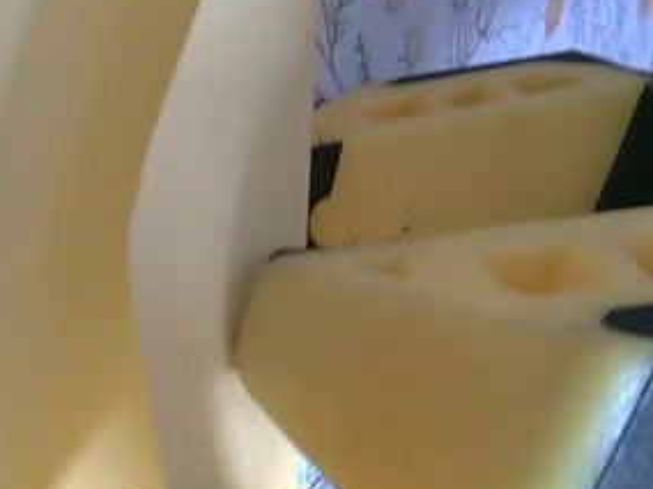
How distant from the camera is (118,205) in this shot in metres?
0.093

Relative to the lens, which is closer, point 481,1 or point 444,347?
point 444,347

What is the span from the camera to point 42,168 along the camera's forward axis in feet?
0.277

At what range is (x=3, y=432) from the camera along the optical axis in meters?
0.090

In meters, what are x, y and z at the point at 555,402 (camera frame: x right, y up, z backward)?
(0.019, -0.013, -0.079)

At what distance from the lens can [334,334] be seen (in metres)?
0.092

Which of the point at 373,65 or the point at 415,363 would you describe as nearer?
the point at 415,363

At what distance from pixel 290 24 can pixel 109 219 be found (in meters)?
0.030

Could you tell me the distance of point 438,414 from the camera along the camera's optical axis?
8.6 centimetres

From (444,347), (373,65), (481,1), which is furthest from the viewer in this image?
(481,1)

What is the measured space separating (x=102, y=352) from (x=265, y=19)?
4.0cm

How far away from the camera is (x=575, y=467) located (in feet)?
0.264

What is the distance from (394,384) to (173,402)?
0.022m

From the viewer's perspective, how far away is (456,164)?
0.134 m

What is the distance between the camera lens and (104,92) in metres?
0.087

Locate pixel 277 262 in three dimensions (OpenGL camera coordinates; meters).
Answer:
(-0.006, -0.002, -0.097)

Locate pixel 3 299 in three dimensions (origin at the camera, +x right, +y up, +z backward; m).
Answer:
(-0.032, -0.005, -0.085)

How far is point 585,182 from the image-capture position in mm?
141

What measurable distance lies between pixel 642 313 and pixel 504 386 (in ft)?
0.044

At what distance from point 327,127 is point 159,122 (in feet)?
0.154

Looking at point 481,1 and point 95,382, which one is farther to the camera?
point 481,1

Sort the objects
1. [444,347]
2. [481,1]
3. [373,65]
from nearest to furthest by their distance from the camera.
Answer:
[444,347] → [373,65] → [481,1]

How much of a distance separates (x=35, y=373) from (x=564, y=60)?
10.3cm
